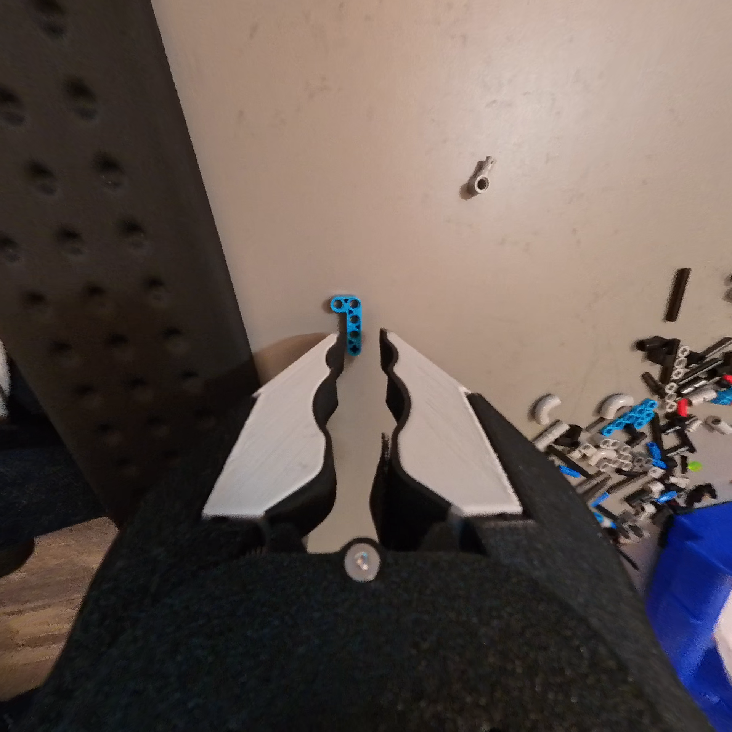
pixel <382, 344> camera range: 5.2 inches
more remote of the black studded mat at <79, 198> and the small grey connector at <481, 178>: the small grey connector
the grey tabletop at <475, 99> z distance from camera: 5.4 inches
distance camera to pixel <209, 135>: 5.1 inches
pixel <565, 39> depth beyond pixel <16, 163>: 0.9 inches
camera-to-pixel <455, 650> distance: 1.7 inches
